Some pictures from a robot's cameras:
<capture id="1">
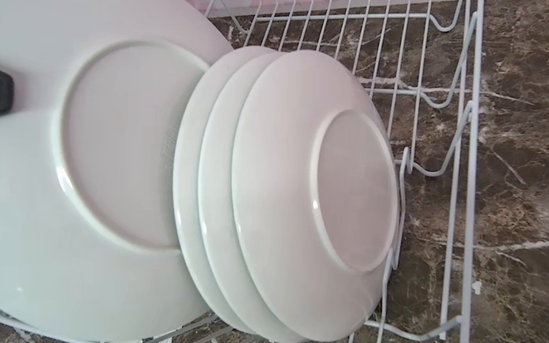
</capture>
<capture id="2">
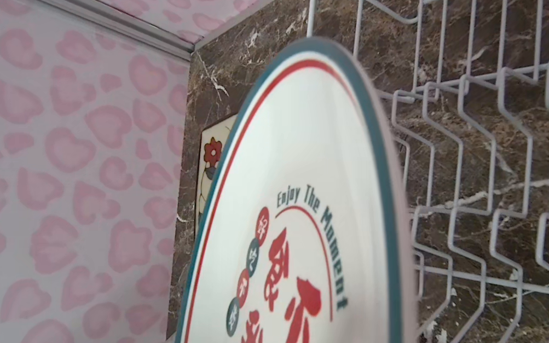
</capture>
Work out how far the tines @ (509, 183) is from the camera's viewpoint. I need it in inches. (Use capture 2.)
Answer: 10.4
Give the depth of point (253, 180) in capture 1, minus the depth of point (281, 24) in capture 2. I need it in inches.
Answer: -13.8
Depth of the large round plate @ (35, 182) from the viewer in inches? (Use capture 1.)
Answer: 6.9
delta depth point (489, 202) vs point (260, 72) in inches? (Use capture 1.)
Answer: 4.4
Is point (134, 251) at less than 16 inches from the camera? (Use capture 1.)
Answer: yes
